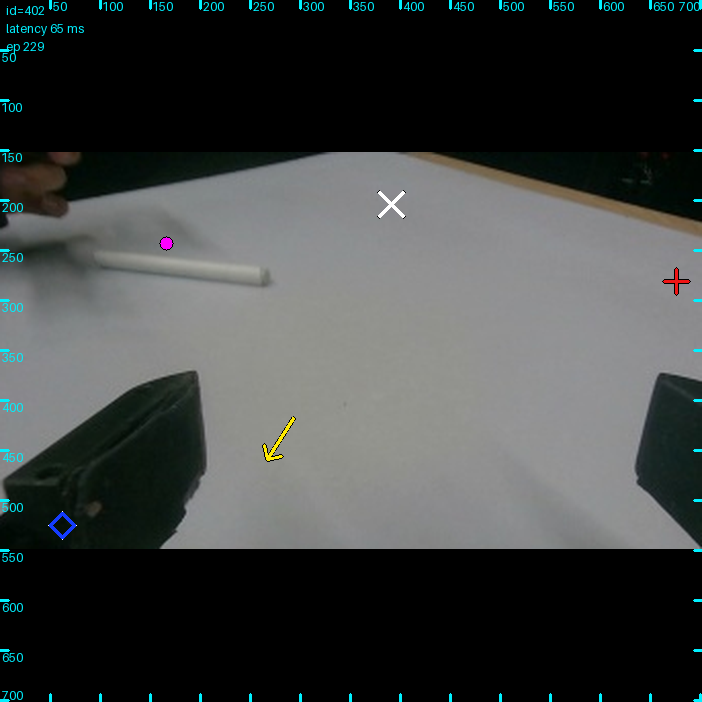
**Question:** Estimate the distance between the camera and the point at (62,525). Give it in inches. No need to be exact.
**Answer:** 2 in

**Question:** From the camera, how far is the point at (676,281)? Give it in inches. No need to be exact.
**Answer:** 12 in

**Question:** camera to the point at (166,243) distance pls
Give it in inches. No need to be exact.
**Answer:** 16 in

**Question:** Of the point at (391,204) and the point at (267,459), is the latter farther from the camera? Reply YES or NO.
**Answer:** NO

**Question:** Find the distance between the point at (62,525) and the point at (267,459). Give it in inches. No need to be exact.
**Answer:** 6 in

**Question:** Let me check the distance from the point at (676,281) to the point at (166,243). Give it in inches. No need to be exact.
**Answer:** 16 in

